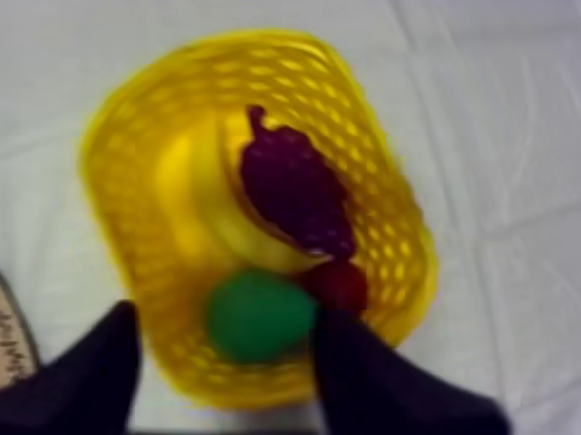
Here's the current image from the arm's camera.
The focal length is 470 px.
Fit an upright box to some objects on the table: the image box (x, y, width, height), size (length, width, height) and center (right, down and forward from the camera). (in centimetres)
yellow plastic basket: [80, 30, 358, 378]; [21.7, 17.6, 10.4]; [-2.1, -0.1, 31.6] cm

